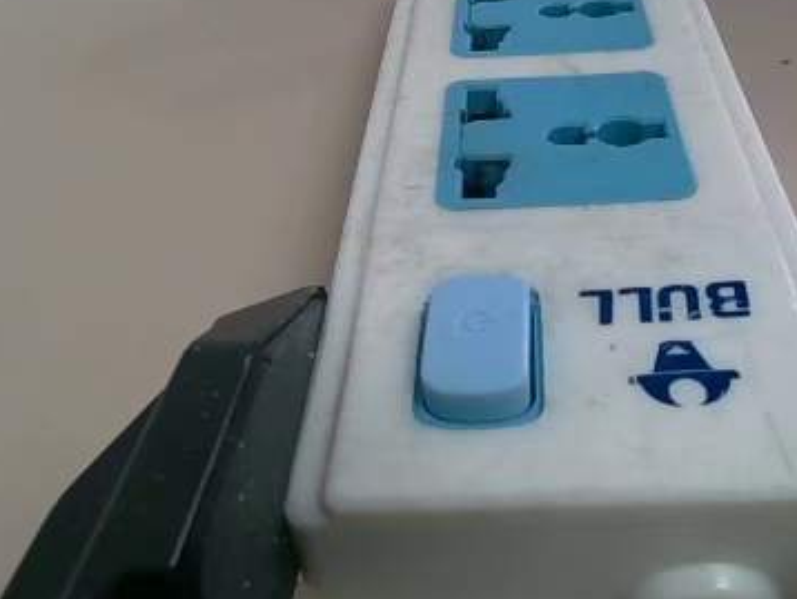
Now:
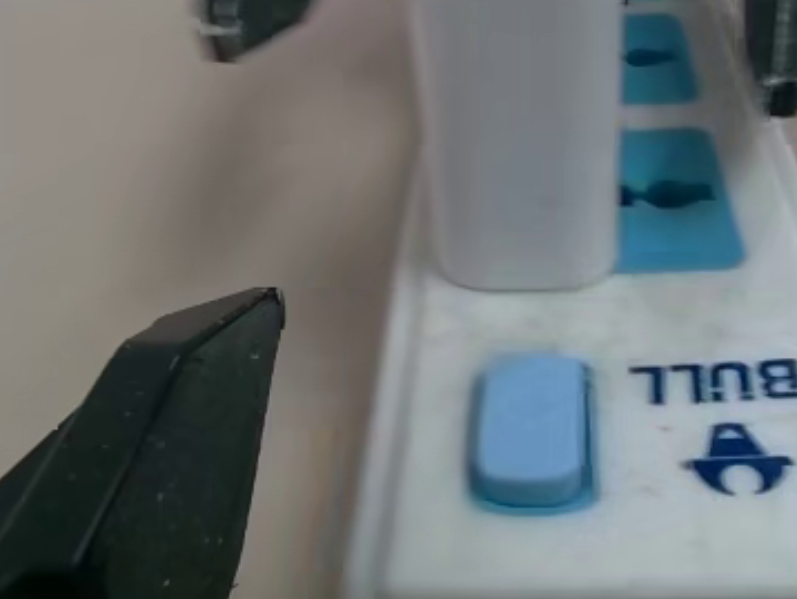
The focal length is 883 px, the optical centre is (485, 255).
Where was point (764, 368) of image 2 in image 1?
moved
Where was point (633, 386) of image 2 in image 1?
moved
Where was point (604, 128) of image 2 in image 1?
moved
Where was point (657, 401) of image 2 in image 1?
moved
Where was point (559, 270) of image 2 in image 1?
moved
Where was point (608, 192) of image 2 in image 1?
moved
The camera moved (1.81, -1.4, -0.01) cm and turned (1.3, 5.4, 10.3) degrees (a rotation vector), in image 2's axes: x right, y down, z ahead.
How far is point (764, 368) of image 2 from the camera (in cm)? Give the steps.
Match in image 1: it moved, so can't triangulate
Depth ~ 10.0 cm
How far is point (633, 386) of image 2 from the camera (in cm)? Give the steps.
Match in image 1: it moved, so can't triangulate
Depth ~ 10.0 cm
